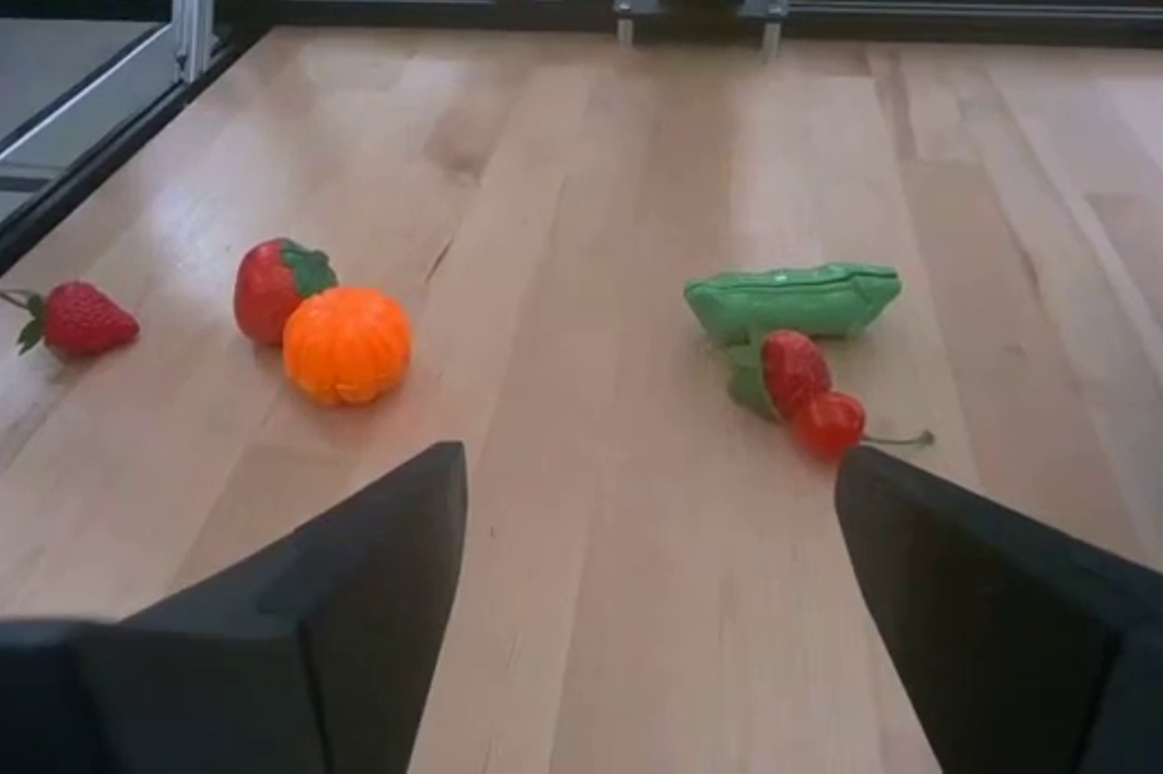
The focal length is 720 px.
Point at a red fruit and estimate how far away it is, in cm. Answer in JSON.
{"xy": [284, 268], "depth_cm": 31.2}
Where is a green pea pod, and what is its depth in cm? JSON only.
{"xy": [825, 299], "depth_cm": 30.5}
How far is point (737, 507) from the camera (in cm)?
26.6
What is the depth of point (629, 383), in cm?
31.0
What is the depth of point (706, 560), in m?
0.252
